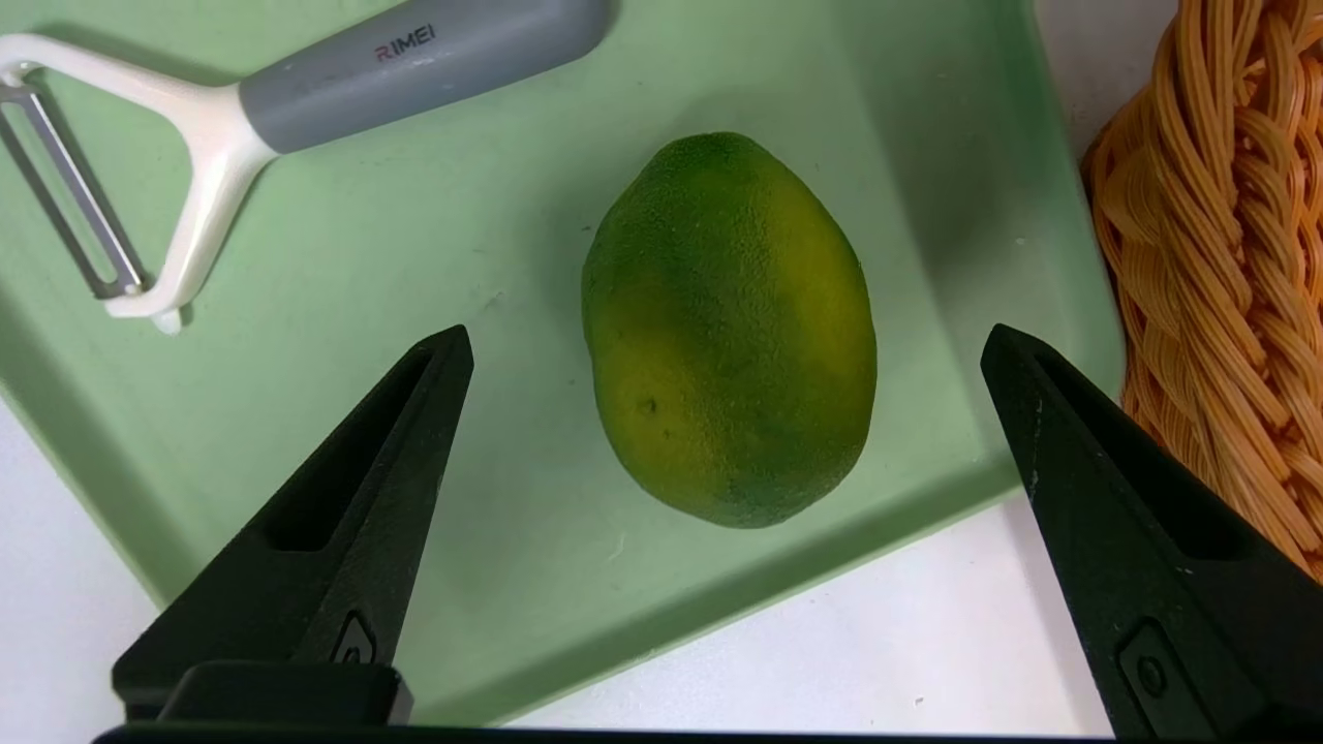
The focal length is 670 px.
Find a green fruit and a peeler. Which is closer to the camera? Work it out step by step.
Green fruit: at (730, 331), depth ≈ 12.3 cm
Peeler: at (257, 114), depth ≈ 15.0 cm
Depths: 12.3 < 15.0
Closer: green fruit
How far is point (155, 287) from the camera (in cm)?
16.5
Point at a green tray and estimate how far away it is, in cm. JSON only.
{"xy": [513, 455], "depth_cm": 18.9}
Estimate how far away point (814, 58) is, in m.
0.176
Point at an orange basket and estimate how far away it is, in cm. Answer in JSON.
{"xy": [1208, 257], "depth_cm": 11.0}
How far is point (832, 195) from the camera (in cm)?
18.4
